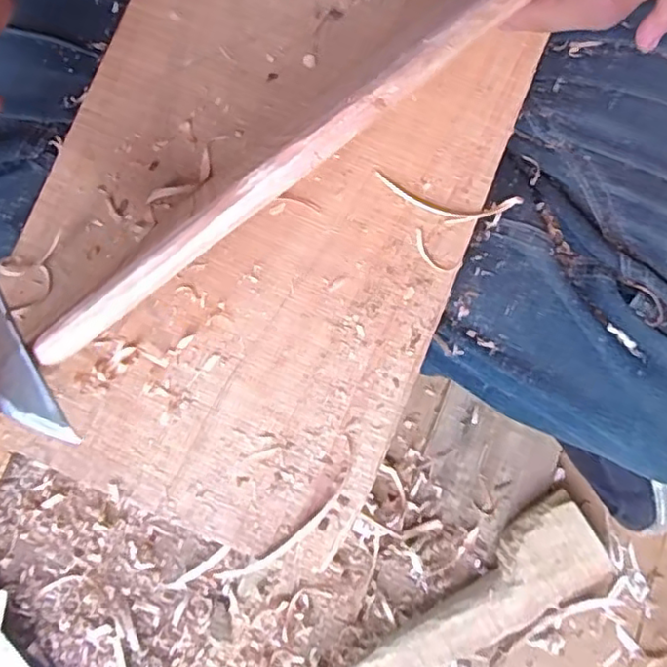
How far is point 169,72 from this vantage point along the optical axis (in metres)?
0.29

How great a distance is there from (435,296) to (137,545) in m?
0.31

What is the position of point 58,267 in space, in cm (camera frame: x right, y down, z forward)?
(-13.3, -3.5, 29.8)

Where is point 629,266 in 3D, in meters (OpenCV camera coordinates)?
(0.125, -0.033, 0.279)

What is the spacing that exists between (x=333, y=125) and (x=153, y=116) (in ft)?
0.50

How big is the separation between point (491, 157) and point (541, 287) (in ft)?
0.22

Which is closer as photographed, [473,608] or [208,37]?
[208,37]

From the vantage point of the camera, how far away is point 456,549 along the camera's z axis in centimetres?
49.5

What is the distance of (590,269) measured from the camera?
0.29 metres

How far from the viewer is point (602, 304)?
0.28m

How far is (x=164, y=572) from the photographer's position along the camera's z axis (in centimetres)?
48.6

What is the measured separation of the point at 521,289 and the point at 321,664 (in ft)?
1.03

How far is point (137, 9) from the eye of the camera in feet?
0.95

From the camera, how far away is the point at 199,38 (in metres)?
0.29

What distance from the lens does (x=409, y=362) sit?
310 millimetres

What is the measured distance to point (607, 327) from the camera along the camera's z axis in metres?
0.29

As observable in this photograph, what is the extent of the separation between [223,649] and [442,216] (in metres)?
0.34

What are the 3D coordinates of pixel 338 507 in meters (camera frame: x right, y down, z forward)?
(0.001, 0.072, 0.314)

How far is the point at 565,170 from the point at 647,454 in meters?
0.13
